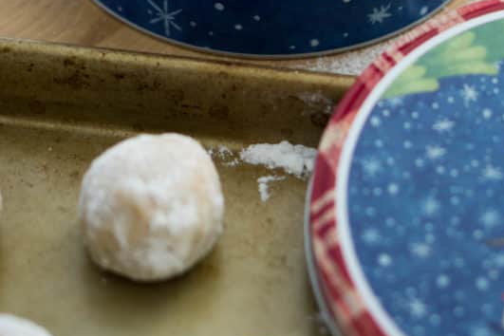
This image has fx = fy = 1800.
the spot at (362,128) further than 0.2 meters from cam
yes
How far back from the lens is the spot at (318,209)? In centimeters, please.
roughly 43.9 centimeters
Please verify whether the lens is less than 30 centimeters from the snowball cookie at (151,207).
no
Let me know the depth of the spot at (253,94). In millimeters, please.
roughly 483 millimeters
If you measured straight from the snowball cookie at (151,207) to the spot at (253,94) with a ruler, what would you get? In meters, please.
roughly 0.055 meters
